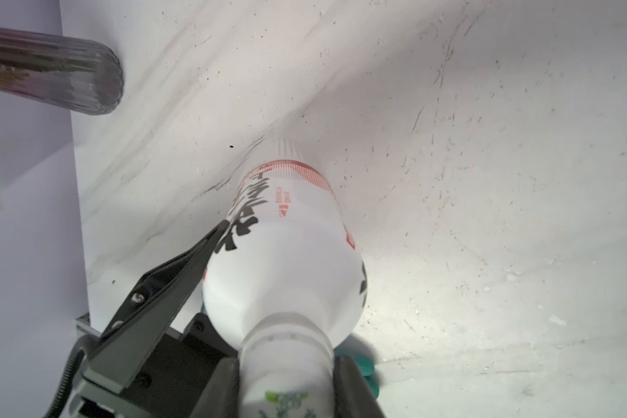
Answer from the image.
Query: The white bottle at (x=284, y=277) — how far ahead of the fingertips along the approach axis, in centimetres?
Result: 2.8
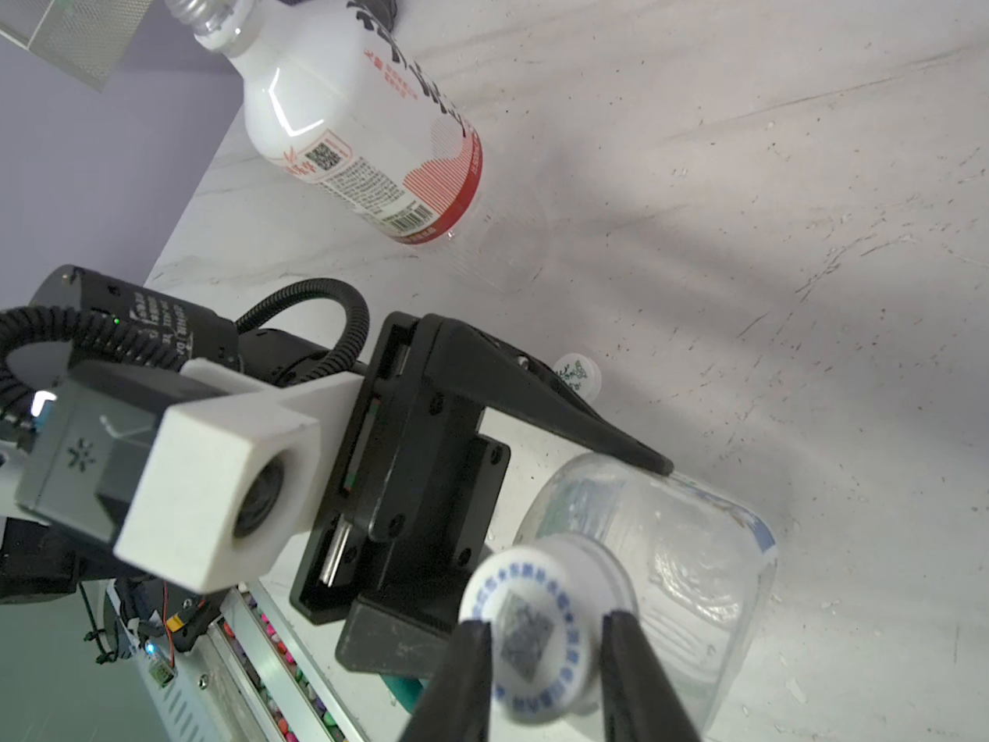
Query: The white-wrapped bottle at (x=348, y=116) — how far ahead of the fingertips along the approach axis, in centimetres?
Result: 16.2
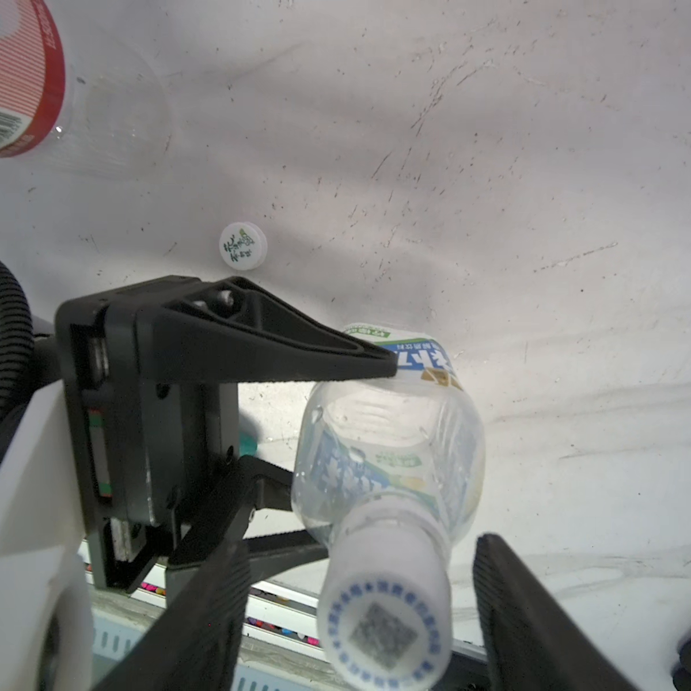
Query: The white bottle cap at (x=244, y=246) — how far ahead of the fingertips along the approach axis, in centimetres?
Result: 19.4
